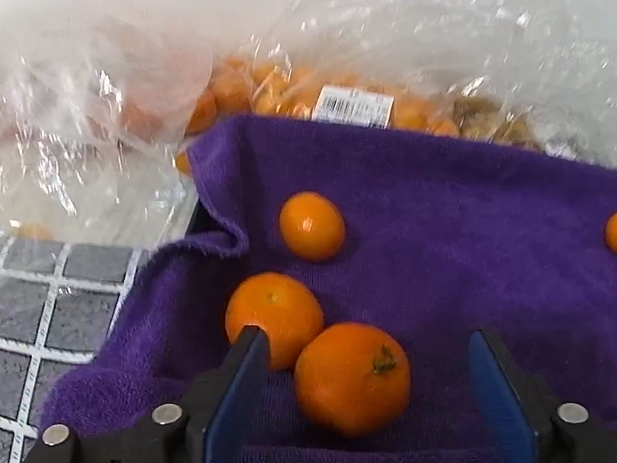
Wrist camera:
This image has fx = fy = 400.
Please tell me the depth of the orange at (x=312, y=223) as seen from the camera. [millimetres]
Looks like 190 mm.
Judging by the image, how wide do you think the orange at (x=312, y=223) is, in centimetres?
About 3.0 cm, judging by the image.
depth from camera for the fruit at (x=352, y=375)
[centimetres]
The camera is 12.5 cm from the fruit at (x=352, y=375).
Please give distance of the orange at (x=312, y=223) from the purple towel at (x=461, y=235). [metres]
I'd say 0.096 m.
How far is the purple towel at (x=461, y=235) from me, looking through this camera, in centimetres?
Its depth is about 23.9 cm.
